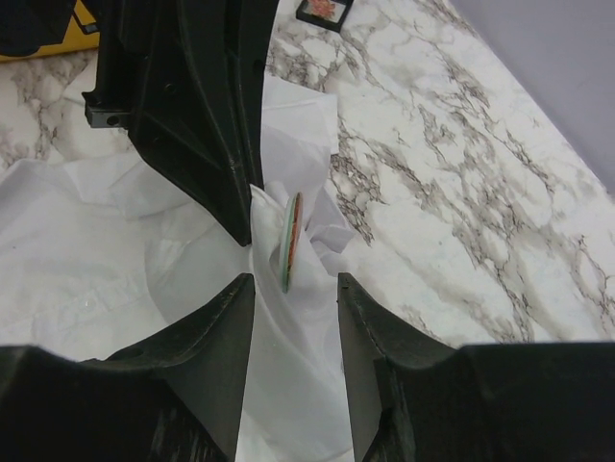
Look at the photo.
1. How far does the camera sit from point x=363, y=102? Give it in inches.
19.5
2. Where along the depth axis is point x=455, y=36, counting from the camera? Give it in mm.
568
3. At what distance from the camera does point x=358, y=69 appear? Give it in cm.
51.9
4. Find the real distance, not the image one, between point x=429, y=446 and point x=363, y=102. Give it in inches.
19.4
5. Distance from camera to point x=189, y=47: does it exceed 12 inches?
No.
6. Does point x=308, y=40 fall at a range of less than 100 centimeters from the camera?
Yes.
